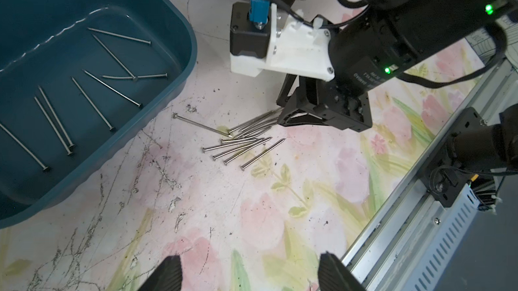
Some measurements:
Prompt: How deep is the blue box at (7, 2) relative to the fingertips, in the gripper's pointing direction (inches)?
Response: Roughly 6.8 in.

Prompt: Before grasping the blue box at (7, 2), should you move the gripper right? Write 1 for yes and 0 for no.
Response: 0

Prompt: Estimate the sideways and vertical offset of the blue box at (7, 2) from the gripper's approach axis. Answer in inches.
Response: Left by 8.7 in, up by 4.1 in.

